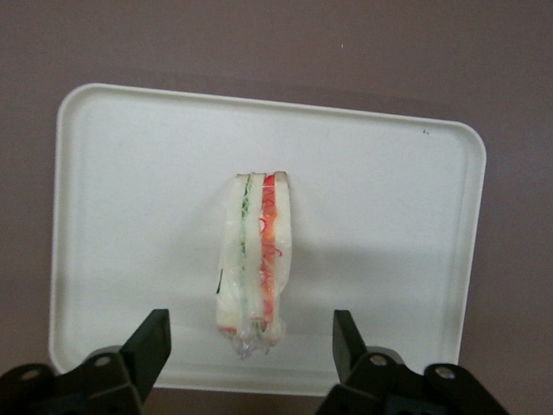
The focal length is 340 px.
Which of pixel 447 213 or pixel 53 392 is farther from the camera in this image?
pixel 447 213

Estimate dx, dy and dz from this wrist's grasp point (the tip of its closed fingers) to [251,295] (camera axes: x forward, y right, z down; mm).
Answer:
(69, -7, 5)

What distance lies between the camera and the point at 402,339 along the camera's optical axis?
313 mm

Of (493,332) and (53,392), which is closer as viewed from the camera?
(53,392)

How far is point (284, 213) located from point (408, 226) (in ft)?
0.415

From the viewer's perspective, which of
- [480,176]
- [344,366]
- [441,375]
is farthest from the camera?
[480,176]

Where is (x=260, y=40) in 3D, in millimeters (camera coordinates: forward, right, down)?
(288, -16, -148)

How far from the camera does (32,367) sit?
4.11 inches

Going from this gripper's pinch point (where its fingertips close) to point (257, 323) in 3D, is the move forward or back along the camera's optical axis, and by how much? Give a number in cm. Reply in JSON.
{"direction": "forward", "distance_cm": 6.7}

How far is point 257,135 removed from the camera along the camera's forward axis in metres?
0.292

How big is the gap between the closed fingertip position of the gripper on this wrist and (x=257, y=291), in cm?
6.9

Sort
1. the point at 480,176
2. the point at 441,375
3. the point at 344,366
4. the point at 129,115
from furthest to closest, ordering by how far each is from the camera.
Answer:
the point at 480,176 > the point at 129,115 > the point at 344,366 > the point at 441,375

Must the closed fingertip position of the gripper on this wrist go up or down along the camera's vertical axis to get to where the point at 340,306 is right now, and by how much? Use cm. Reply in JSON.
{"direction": "down", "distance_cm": 3.4}

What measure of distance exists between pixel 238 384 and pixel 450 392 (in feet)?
0.846

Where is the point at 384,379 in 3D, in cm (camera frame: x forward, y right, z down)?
(10.0, 3.2, 5.0)

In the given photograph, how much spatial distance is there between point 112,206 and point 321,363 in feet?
0.775

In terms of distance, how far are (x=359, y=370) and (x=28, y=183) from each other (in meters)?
0.311

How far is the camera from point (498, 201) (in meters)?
0.310

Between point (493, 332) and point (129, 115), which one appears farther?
point (493, 332)

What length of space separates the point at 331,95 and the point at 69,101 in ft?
0.729

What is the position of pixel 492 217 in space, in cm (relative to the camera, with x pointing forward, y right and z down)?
(31.1, 20.0, 0.5)

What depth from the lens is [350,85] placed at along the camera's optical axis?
29.5cm

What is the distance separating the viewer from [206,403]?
310 mm

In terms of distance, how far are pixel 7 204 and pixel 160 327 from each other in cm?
24.1

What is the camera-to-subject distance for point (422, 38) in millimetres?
295

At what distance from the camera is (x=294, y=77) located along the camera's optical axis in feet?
0.957

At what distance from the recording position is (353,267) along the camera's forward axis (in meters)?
0.305
